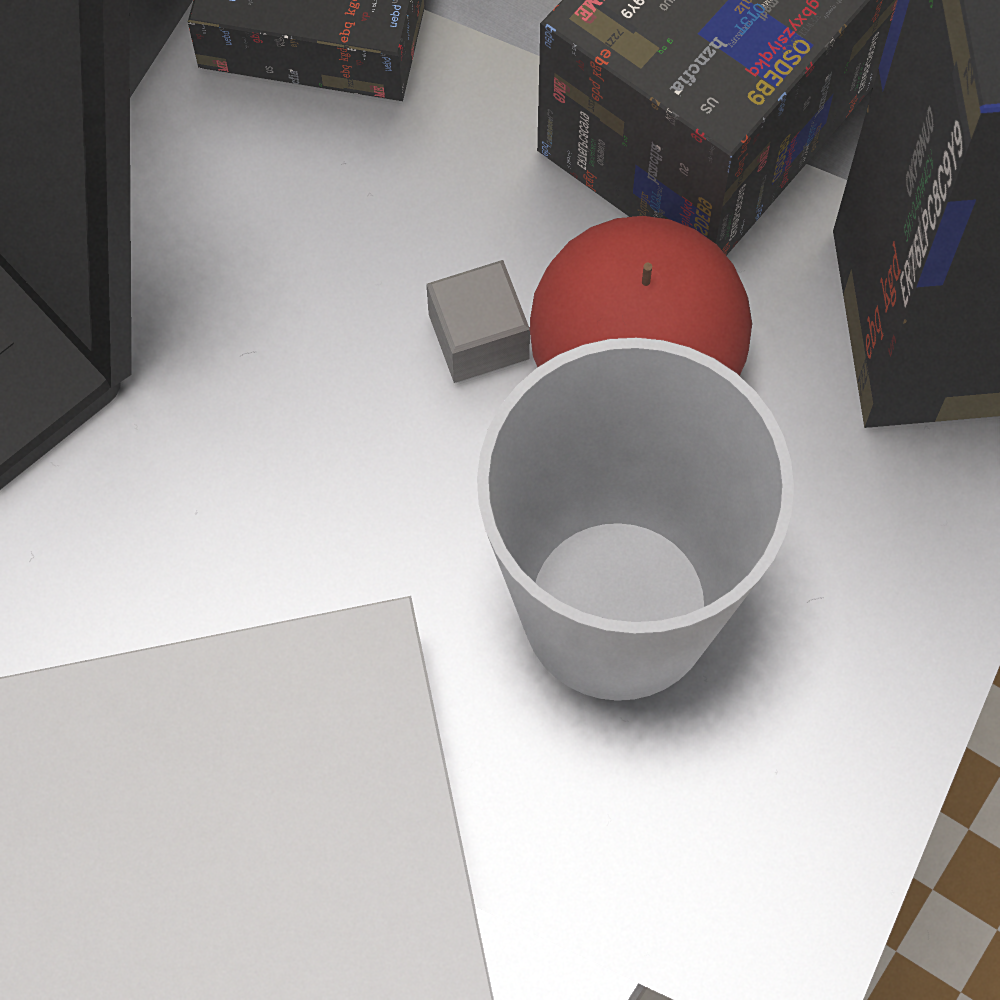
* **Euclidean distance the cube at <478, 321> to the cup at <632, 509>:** 75mm.
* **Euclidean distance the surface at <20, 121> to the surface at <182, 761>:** 183mm.
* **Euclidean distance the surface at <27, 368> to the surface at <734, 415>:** 231mm.
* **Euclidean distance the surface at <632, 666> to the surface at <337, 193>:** 207mm.
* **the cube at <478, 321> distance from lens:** 721mm.
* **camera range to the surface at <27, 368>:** 730mm.
